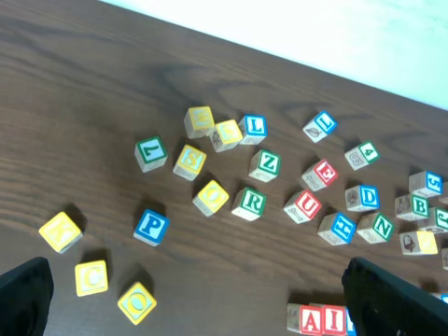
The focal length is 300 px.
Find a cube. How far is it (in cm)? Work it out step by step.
Position in the image: (135, 301)
Edge pixels: (125, 292), (148, 314)
Span in pixels = √((148 - 125)² + (314 - 292)²) = 32 px
Actual span ≈ 3.2 cm
Distance = focal length · actual span / span in pixels = 300 · 3.2 / 32 = 30.0 cm
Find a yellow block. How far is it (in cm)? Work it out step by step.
Position in the image: (91, 271)
Edge pixels: (89, 262), (93, 293)
Span in pixels = √((93 - 89)² + (293 - 262)²) = 31 px
Actual span ≈ 3.0 cm
Distance = focal length · actual span / span in pixels = 300 · 3.0 / 31 = 29.0 cm
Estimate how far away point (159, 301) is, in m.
0.341
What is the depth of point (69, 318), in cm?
31.4
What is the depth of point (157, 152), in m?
0.366
